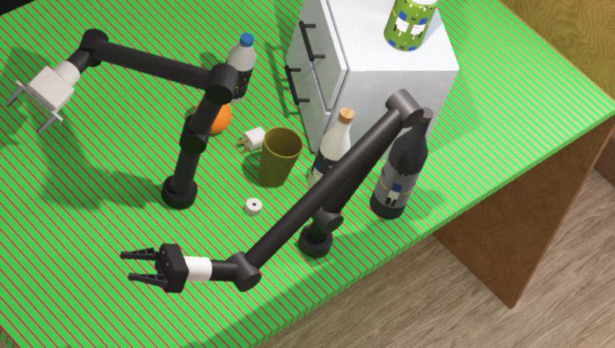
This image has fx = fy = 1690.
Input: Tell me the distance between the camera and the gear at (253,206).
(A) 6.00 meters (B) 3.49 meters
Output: (B) 3.49 meters
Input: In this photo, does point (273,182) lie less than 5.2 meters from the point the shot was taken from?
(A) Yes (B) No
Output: (A) Yes
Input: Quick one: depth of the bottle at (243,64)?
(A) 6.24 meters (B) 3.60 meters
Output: (B) 3.60 meters
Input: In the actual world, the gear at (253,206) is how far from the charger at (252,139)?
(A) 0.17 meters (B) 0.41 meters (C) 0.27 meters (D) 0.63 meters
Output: (A) 0.17 meters
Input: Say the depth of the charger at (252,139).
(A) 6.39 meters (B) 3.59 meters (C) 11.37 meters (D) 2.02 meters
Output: (B) 3.59 meters
